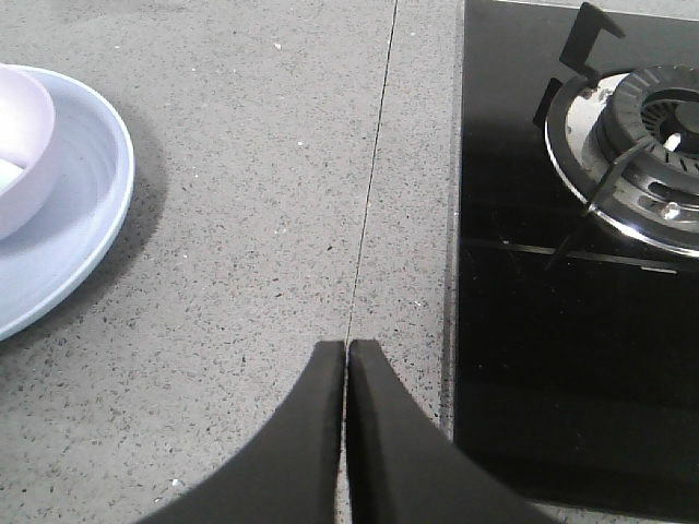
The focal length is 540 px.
Question: What's the camera's distance to the point at <196, 164>?
Answer: Its depth is about 38.5 centimetres.

Question: Identify whichever of the point at <150, 508> and the point at <247, 272> lies farther from the camera.
Answer: The point at <247, 272> is more distant.

Question: i need the depth for the point at <27, 115>
Answer: The camera is 36.0 centimetres from the point at <27, 115>.

Question: Need to know the nearer one: the point at <417, 138> or the point at <617, 243>.
Answer: The point at <617, 243>, by the look of it.

Question: Report the depth value at the point at <643, 72>.
Answer: The depth is 38.8 centimetres.

Question: What's the as-the-crow-flies distance from the point at <150, 508> to the point at <27, 115>?
Answer: Close to 26.3 centimetres.

